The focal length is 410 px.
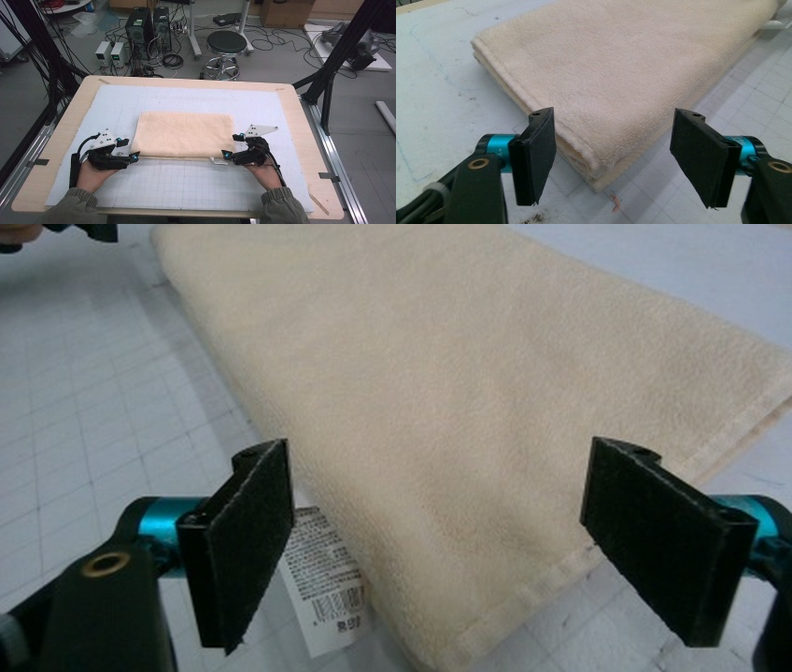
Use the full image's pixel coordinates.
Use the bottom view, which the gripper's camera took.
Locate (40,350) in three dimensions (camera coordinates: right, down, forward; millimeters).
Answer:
(-238, -65, 270)

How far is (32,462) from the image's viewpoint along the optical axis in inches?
8.00

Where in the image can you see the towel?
[467,383]

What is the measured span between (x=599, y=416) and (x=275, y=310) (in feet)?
0.57

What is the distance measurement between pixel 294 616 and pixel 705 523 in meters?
0.12

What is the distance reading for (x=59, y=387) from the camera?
241mm

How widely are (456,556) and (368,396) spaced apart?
3.56 inches

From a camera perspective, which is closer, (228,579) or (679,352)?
(228,579)

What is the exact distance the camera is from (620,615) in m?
0.13

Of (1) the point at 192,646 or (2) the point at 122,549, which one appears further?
(1) the point at 192,646

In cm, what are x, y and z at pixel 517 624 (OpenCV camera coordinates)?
(3.1, 4.4, 10.1)

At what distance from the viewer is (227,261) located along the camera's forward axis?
257 mm

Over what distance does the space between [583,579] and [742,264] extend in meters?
0.23

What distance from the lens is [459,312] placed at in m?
0.22

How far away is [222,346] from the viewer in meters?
0.21

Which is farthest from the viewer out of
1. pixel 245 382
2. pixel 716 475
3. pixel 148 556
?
pixel 245 382

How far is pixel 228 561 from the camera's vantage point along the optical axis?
0.07m

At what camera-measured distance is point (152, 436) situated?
0.20 m
